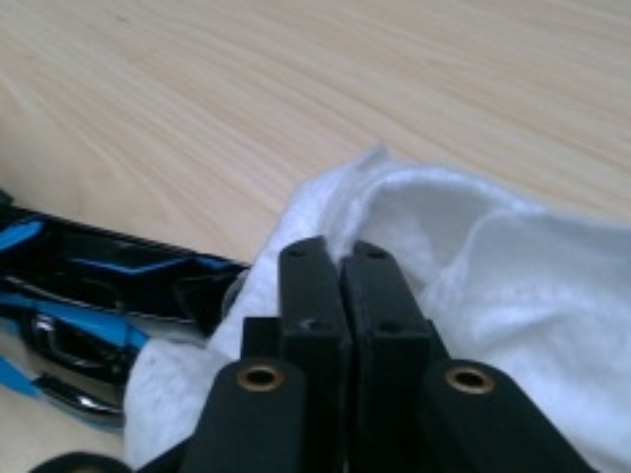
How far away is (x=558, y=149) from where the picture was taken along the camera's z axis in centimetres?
25.4

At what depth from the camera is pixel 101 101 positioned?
11.09 inches

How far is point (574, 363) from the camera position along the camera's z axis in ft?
0.388

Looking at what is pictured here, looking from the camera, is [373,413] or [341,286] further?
[341,286]

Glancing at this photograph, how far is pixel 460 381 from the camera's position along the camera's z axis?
0.072 metres

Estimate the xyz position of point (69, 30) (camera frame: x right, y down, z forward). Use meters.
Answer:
(-0.146, -0.122, 0.331)

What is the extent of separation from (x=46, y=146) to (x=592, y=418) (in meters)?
0.242

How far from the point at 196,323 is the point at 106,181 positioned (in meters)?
0.143

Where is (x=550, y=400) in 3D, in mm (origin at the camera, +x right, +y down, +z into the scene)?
(46, 32, 116)

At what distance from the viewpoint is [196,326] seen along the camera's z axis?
4.83 inches

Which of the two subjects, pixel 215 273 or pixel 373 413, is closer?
pixel 373 413

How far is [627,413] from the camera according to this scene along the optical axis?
11.6 cm

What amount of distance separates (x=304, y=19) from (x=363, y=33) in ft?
0.120

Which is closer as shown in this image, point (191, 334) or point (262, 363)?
point (262, 363)

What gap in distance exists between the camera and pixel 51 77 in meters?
0.297

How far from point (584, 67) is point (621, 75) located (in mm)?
17

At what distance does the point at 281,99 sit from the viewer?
28.0 centimetres

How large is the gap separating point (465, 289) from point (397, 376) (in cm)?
5.2

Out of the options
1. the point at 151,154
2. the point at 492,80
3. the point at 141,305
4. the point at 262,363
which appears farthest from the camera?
the point at 492,80

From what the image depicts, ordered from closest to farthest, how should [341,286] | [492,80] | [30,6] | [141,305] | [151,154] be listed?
[341,286] → [141,305] → [151,154] → [492,80] → [30,6]

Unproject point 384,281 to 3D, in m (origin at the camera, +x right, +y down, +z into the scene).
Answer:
(0.010, 0.007, 0.089)

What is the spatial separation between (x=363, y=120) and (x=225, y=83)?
2.96 inches

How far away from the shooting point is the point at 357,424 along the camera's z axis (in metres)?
0.077
